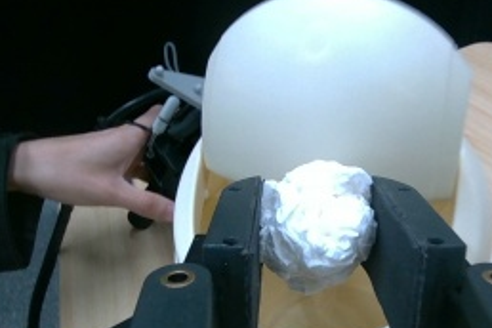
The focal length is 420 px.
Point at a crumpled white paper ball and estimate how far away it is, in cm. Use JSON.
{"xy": [317, 224], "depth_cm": 8.9}
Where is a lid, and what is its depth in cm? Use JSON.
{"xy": [336, 81], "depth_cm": 12.4}
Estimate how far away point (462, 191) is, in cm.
13.7
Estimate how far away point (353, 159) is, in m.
0.128
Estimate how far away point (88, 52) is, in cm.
108.1
